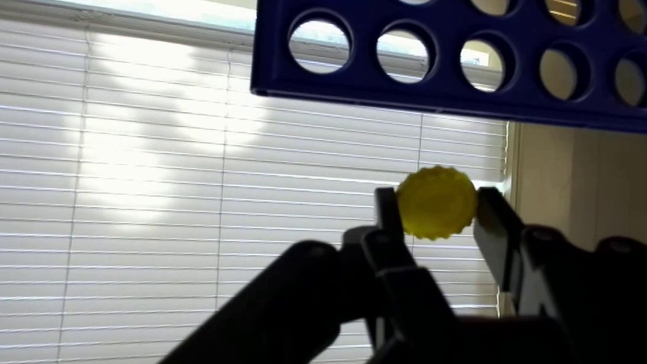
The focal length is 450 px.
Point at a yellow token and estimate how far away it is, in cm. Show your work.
Pixel: (435, 194)
Edge pixels: (431, 167), (444, 238)
Span in the image = √((444 − 431)² + (238 − 167)²) = 72 px
Physical span ≈ 2.6 cm
Distance from the camera = focal length × physical span ÷ span in the image = 450 × 2.6 ÷ 72 = 16.2 cm
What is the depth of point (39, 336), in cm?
61.9
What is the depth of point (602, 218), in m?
0.91
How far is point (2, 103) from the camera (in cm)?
62.2
